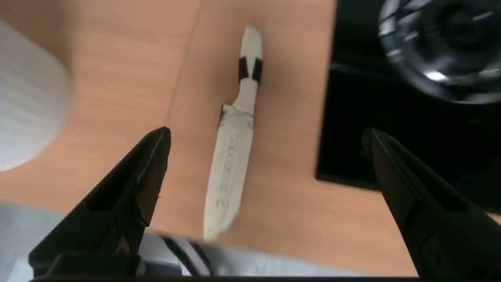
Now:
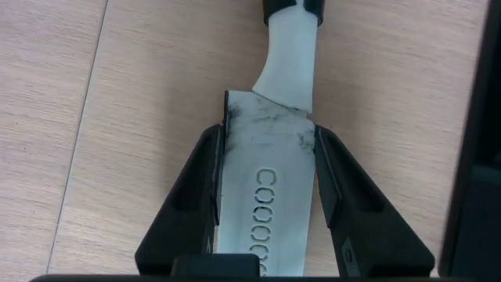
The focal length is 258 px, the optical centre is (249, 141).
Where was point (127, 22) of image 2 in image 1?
[186, 82]
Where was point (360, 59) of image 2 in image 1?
[282, 95]
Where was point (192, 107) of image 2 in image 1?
[211, 115]
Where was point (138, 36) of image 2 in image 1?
[190, 87]
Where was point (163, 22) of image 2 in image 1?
[200, 82]
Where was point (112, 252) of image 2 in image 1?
[175, 173]
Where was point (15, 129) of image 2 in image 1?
[138, 123]
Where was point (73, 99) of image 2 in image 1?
[162, 111]
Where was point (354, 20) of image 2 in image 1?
[279, 80]
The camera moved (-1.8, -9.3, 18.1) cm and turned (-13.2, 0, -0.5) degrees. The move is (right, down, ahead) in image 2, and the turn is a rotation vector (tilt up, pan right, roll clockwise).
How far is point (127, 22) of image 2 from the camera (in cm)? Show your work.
In image 1: (186, 82)
Lens distortion: small
Without the rotation = (186, 82) rotated by (13.2, 0, 0.5) degrees = (181, 14)
Parallax in x = 181 - 127 = 54 px
Pixels from centre = 181 - 249 = -68 px
Depth = (focal length * move right - pixels from centre * move ahead) / parallax = (258 * (-1.8) - (-68) * 18.1) / 54 = (-464.4 - (-1230.8)) / 54 = 766.4 / 54 = 14.2 cm
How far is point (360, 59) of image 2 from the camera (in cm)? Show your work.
In image 1: (282, 95)
Lens distortion: small
Without the rotation = (282, 95) rotated by (13.2, 0, 0.5) degrees = (285, 30)
Parallax in x = 285 - 360 = -75 px
Pixels from centre = 285 - 249 = 36 px
Depth = (focal length * move right - pixels from centre * move ahead) / parallax = (258 * (-1.8) - 36 * 18.1) / (-75) = (-464.4 - 651.6) / (-75) = -1116 / (-75) = 14.9 cm
